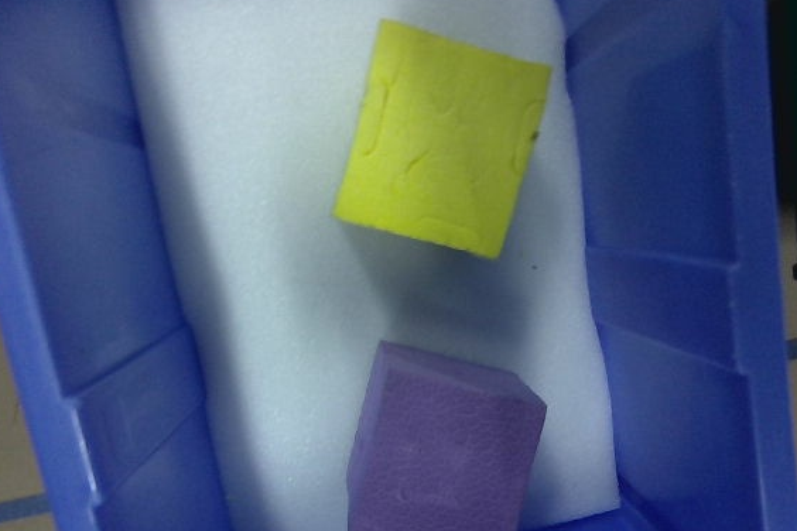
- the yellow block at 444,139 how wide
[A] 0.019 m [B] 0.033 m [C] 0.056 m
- C
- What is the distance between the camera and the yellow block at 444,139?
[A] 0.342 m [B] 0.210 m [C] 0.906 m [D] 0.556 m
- B
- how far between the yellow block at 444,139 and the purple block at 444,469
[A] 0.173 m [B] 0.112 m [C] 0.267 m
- B
